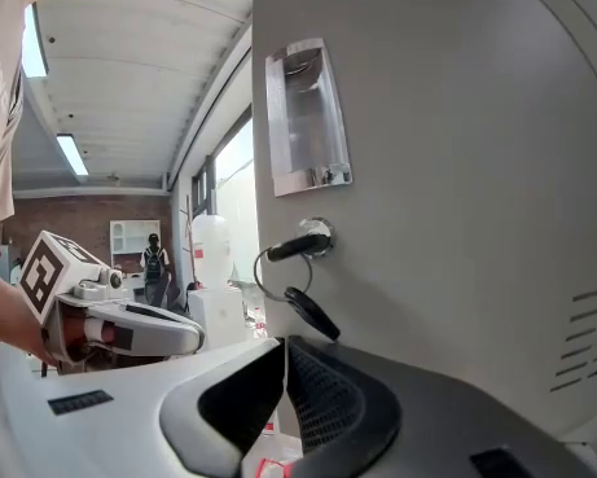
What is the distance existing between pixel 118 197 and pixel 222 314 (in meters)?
3.511

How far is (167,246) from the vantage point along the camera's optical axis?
3.344 m

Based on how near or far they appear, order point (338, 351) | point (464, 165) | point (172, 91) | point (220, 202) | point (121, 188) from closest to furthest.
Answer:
1. point (338, 351)
2. point (464, 165)
3. point (172, 91)
4. point (220, 202)
5. point (121, 188)

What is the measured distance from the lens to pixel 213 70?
1465 millimetres

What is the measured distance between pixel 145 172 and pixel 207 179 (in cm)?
163.7

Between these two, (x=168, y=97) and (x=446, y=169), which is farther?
(x=168, y=97)

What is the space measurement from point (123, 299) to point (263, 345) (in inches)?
7.67

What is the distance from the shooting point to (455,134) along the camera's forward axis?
0.116 m

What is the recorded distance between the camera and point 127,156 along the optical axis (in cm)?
235.9

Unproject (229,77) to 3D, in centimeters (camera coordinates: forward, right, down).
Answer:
(142.3, -60.6, -147.7)

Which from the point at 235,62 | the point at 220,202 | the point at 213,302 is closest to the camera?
the point at 213,302

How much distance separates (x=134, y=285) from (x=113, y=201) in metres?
1.627

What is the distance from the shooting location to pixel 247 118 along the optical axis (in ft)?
6.072

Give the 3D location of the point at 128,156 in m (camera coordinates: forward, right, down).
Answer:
(2.378, -2.696, -1.344)

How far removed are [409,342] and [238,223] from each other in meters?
2.032

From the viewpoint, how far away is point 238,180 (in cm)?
200.8

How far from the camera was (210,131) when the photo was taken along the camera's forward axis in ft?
6.754

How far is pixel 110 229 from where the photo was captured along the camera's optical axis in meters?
2.708

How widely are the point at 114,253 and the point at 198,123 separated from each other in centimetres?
283.0

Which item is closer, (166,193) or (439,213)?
(439,213)

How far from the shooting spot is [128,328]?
0.122 meters

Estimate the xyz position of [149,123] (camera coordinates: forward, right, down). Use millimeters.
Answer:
(1904, -1880, -1486)

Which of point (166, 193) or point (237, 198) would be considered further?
point (166, 193)
